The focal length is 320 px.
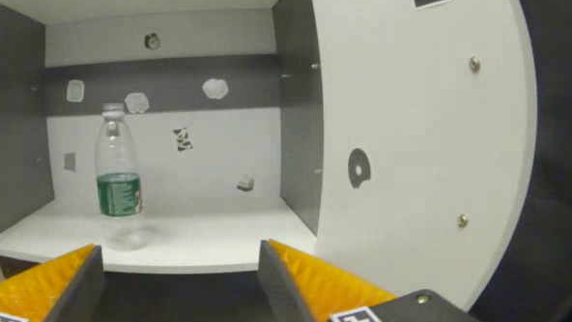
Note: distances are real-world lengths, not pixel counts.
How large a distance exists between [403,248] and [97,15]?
2.198 ft

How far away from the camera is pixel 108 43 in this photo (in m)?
0.51

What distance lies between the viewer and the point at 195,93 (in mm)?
587

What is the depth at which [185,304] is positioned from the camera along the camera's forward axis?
545 mm

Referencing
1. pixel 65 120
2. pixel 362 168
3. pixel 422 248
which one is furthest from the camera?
pixel 65 120

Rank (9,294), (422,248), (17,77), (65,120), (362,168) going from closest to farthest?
1. (9,294)
2. (422,248)
3. (362,168)
4. (17,77)
5. (65,120)

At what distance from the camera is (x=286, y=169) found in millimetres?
630

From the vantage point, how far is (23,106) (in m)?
0.41

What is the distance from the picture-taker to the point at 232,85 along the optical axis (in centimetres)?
60.7

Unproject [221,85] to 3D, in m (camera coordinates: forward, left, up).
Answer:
(0.600, 0.127, 0.173)

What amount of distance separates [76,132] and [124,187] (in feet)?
0.91

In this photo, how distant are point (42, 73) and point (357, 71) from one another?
0.60 metres

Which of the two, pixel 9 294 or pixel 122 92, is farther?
pixel 122 92

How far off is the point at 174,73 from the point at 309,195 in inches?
14.78

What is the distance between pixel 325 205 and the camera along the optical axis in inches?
15.16

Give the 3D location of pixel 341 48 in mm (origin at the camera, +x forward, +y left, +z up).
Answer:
(304, -65, 127)

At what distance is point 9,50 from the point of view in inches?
13.12

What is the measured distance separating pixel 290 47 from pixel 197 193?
0.38 m

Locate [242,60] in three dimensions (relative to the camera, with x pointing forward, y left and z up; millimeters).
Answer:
(603, 83, 233)

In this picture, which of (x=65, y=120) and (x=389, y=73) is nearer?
(x=389, y=73)

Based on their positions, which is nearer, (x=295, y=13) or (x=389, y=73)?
(x=389, y=73)

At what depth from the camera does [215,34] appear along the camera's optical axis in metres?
0.58

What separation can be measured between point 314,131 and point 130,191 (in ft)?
0.93
